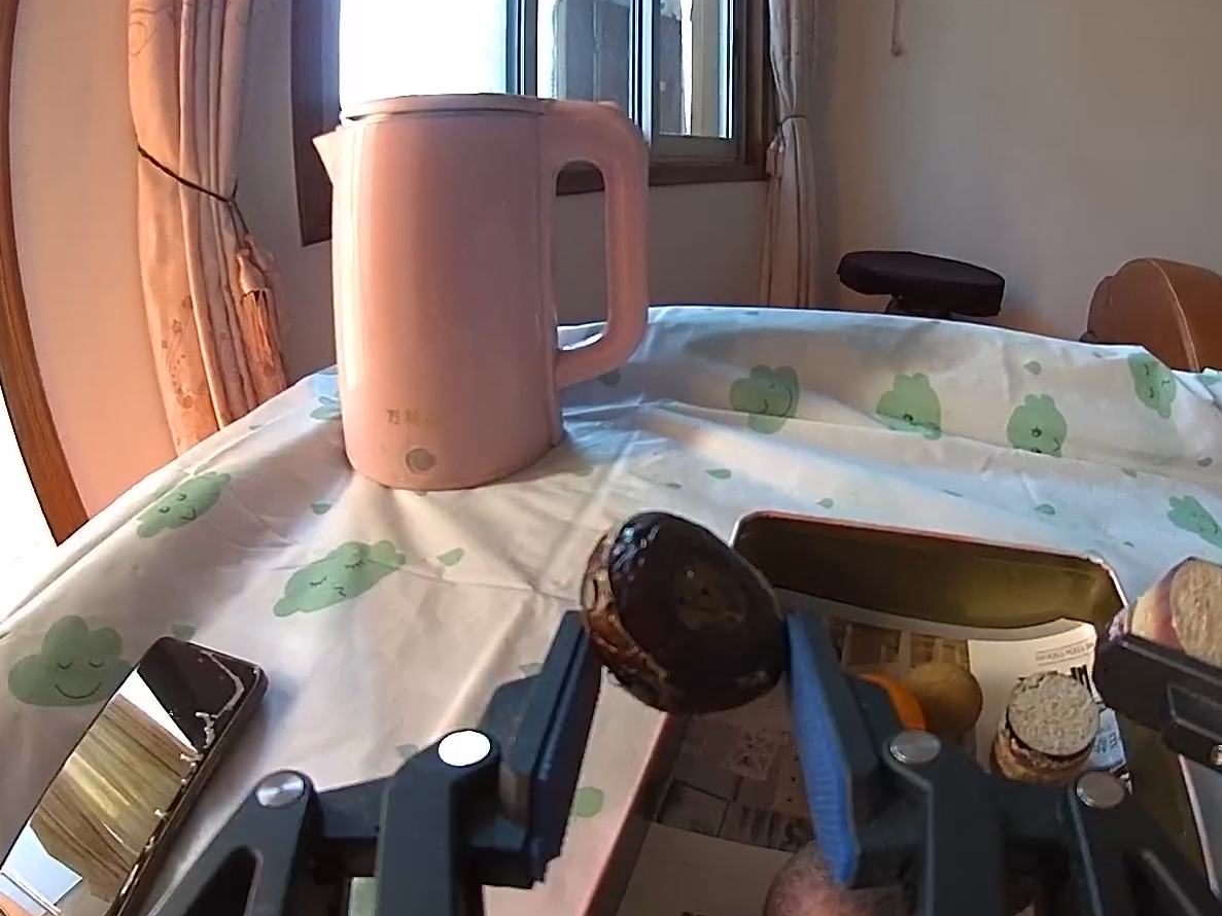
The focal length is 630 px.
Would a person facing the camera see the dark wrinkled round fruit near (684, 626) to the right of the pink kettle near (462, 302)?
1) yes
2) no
2)
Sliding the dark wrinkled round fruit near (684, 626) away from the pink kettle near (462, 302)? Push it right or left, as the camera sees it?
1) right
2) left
1)
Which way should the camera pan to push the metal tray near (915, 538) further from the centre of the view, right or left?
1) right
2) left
2)
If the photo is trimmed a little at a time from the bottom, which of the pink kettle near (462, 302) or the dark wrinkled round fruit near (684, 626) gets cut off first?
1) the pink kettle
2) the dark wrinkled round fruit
2)
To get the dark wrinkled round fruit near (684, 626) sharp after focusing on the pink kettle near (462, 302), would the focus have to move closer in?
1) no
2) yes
2)
